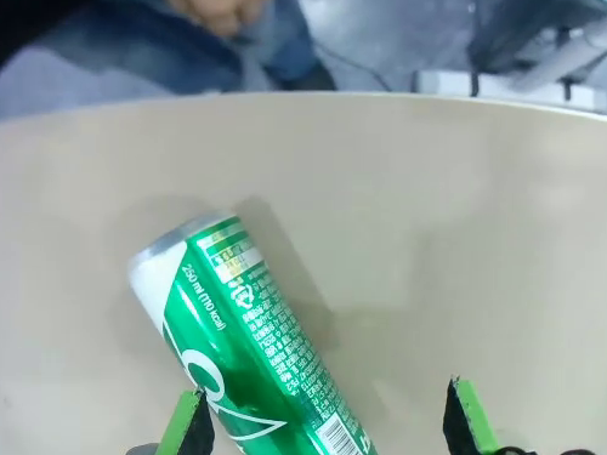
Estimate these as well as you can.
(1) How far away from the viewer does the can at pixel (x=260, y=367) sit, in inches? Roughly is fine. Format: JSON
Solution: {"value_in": 6}
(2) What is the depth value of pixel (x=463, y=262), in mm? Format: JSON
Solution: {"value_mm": 192}
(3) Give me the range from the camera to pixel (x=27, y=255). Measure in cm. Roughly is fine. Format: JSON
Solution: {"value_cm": 23}
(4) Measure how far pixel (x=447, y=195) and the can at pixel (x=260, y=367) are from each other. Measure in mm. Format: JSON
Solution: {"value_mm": 107}
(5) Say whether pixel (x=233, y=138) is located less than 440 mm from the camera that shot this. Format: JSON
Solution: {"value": true}
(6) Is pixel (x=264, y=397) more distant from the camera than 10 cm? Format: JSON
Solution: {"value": true}
